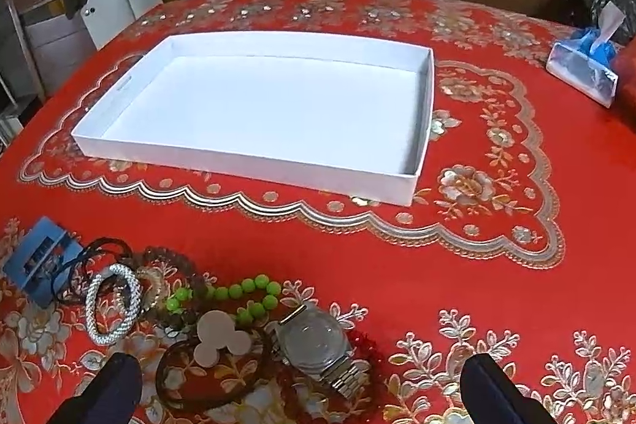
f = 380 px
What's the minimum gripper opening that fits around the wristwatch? 34 millimeters
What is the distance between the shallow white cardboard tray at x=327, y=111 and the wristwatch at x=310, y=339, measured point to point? 230 millimeters
